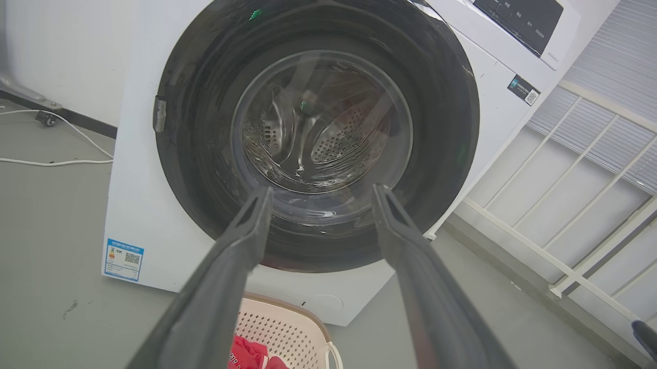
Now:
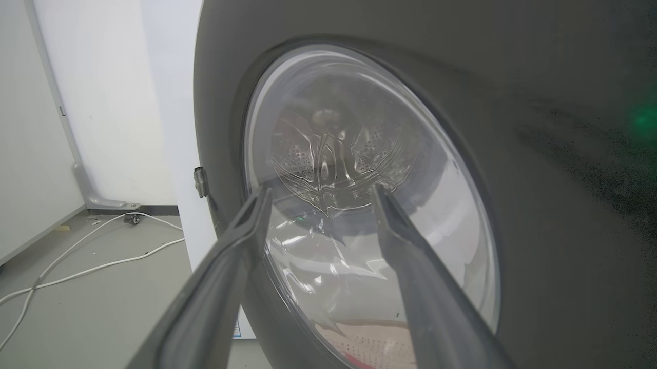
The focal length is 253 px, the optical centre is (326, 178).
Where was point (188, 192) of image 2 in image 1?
[138, 118]
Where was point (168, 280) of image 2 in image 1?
[71, 200]
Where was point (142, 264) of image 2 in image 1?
[44, 173]
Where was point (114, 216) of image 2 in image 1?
[25, 107]
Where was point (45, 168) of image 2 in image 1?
out of view
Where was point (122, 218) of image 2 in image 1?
[34, 114]
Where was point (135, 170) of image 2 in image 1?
[69, 66]
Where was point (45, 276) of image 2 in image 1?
out of view
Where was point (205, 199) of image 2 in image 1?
[158, 133]
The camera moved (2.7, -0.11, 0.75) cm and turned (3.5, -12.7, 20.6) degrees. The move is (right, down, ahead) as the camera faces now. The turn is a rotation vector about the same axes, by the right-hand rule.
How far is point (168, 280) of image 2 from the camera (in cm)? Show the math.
In image 1: (71, 200)
Lens distortion: too large to triangulate
Depth ≈ 79.6 cm
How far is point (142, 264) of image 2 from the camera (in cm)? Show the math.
In image 1: (44, 173)
Lens distortion: too large to triangulate
Depth ≈ 85.8 cm
